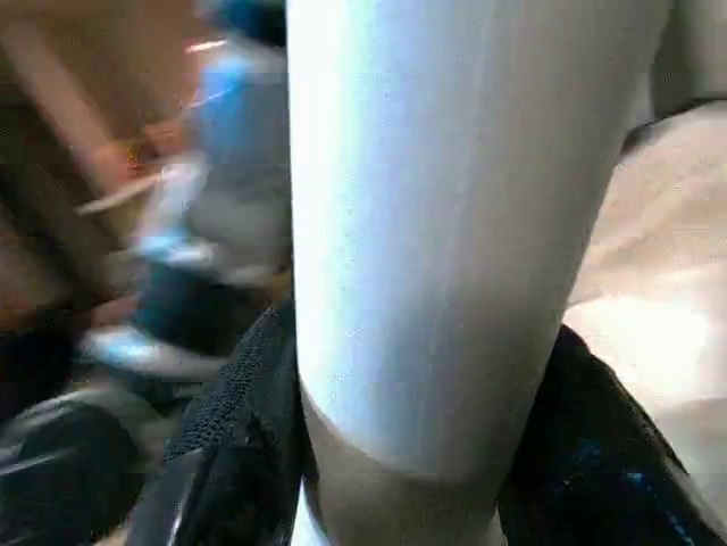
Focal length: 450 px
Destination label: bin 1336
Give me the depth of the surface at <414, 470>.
7.1 cm
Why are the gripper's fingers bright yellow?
They aren't bright yellow; the gripper's fingers are black or very dark.
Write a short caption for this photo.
A close-up of a smooth silvery-white cylinder between dark gripper fingers, with a blurry cluttered background.
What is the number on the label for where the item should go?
Bin 1336
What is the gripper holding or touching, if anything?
It appears to be holding a smooth, pale silvery cylindrical object.
